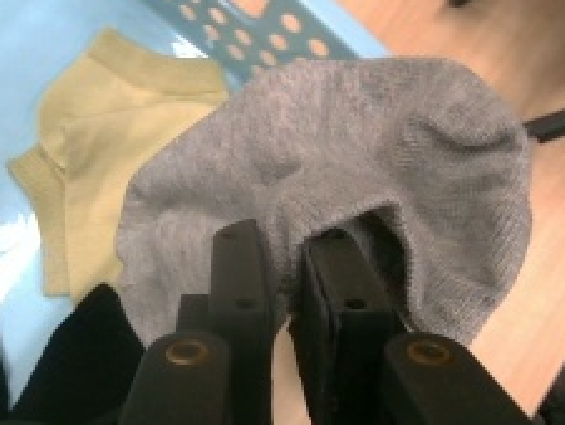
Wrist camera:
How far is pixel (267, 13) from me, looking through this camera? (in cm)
about 22.7 cm
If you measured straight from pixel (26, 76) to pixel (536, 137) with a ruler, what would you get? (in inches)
about 10.4 in
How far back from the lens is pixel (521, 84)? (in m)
about 0.337 m
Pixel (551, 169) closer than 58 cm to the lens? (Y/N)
Y
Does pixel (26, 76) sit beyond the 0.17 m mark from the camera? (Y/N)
Y
